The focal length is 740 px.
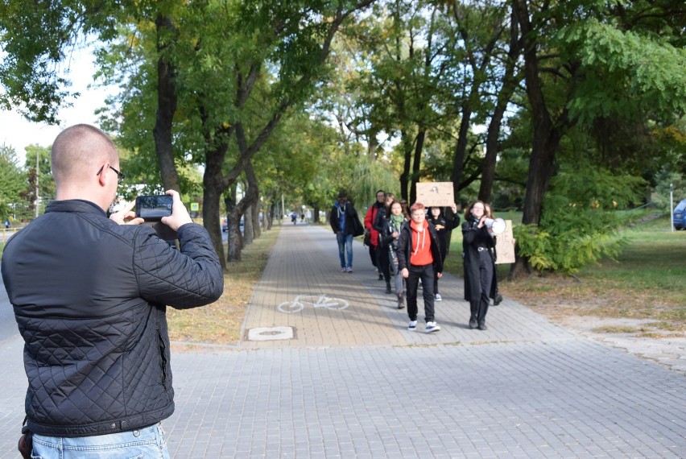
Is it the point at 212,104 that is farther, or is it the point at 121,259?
the point at 212,104

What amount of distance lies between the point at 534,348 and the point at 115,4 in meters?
9.08

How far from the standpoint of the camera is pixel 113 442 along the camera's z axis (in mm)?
2402

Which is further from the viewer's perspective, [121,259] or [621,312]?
[621,312]

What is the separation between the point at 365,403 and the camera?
6617mm

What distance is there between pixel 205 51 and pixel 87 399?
13.2 meters

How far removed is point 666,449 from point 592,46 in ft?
27.0

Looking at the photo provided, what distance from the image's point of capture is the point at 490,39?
20500 millimetres

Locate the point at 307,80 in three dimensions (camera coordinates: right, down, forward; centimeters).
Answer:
(-77, -325, 1619)

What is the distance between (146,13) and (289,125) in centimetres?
1633

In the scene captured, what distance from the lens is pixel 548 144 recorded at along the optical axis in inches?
612

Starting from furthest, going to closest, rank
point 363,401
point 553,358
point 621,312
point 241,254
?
1. point 241,254
2. point 621,312
3. point 553,358
4. point 363,401

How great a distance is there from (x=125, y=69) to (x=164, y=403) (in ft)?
64.3

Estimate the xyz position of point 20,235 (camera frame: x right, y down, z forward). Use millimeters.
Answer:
(-1077, 20, 2473)

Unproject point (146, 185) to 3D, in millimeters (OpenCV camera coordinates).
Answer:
(-6073, -1359, 22938)

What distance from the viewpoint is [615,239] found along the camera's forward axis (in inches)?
578

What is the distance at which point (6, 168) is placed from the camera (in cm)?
4697

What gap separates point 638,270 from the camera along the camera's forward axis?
59.2 feet

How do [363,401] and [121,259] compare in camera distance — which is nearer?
[121,259]

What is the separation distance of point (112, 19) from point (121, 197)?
40.3 feet

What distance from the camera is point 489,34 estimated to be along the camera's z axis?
20609 mm

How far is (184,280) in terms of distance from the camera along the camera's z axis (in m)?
2.52

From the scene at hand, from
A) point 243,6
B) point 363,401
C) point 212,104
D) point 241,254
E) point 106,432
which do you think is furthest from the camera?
point 241,254
